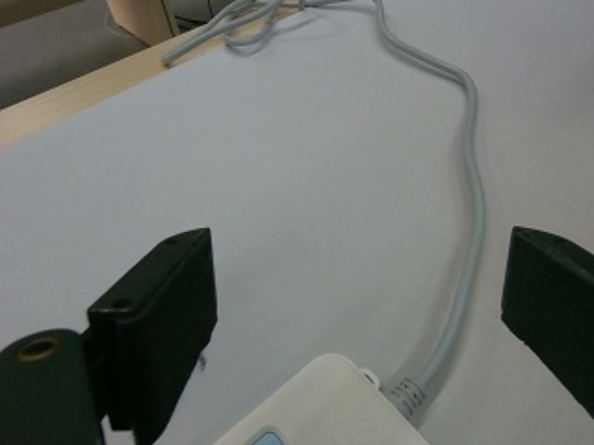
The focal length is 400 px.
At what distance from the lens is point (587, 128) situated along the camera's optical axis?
294mm

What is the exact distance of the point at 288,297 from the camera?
22.5 cm

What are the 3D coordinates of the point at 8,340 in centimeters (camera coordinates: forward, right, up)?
(22.3, -15.1, -6.2)

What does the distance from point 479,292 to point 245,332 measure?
12.9 cm

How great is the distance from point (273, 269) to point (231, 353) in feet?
0.172

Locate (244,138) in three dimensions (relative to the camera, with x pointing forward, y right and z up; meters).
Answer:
(0.315, -0.040, 0.065)

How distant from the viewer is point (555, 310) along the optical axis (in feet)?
0.256

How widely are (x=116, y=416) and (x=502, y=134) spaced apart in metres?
0.309

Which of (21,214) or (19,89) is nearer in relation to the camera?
(21,214)

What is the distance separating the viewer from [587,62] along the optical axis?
35.2 centimetres

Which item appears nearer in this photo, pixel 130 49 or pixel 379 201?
pixel 379 201

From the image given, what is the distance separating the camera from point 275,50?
1.303 feet

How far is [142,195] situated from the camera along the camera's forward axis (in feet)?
0.930

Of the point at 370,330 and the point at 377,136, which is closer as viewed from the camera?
the point at 370,330

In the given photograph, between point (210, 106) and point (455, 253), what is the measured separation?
231mm

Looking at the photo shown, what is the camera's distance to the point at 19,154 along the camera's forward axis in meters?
0.321

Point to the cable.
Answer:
(477,230)

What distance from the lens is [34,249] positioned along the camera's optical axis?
26.1cm
